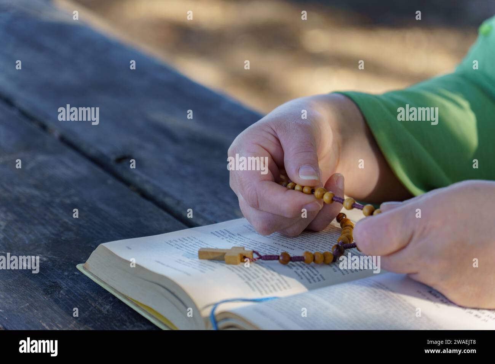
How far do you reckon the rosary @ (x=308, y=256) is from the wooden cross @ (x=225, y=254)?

52 millimeters

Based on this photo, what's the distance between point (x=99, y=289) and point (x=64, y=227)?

103 millimeters

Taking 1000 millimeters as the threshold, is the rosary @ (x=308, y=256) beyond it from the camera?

no

